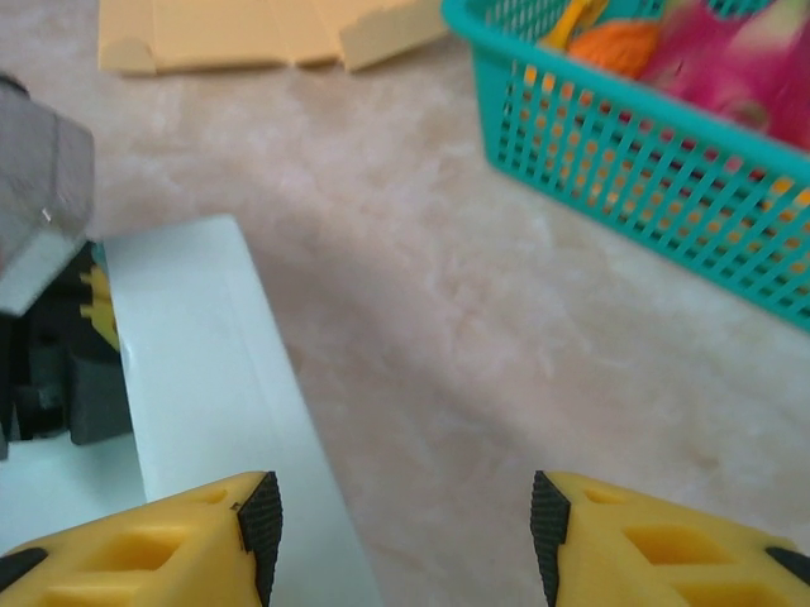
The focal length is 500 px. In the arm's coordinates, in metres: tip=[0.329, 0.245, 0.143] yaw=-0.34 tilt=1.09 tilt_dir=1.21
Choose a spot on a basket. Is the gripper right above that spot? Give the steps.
Basket: at (713, 195)
Spot straight below the gripper: (396, 591)
Error right in the image ≈ 0.152 m
Error up in the image ≈ 0.159 m
Image right, in the arm's axes = (cos(yaw), sin(yaw)) = (cos(-0.34), sin(-0.34)) = (0.943, -0.333)
Image up, in the arm's axes = (-sin(yaw), cos(yaw)) = (0.333, 0.943)
Move = error right · image right + error up · image up = 0.152 · (0.943, -0.333) + 0.159 · (0.333, 0.943) = (0.196, 0.099) m
New position = tip + move = (0.329, 0.245) + (0.196, 0.099) = (0.525, 0.344) m
Length of the move = √(0.196² + 0.099²) = 0.220 m
Lined up (within 0.02 m)? 0.220 ≥ 0.02, so no
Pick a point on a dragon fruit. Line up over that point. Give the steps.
Dragon fruit: at (741, 68)
Spot straight below the gripper: (396, 591)
Error right in the image ≈ 0.175 m
Error up in the image ≈ 0.222 m
Image right, in the arm's axes = (cos(yaw), sin(yaw)) = (cos(-0.34), sin(-0.34)) = (0.943, -0.333)
Image up, in the arm's axes = (-sin(yaw), cos(yaw)) = (0.333, 0.943)
Move = error right · image right + error up · image up = 0.175 · (0.943, -0.333) + 0.222 · (0.333, 0.943) = (0.239, 0.151) m
New position = tip + move = (0.329, 0.245) + (0.239, 0.151) = (0.568, 0.396) m
Length of the move = √(0.239² + 0.151²) = 0.283 m
Lined up already (within 0.02 m)? 0.283 ≥ 0.02, so no
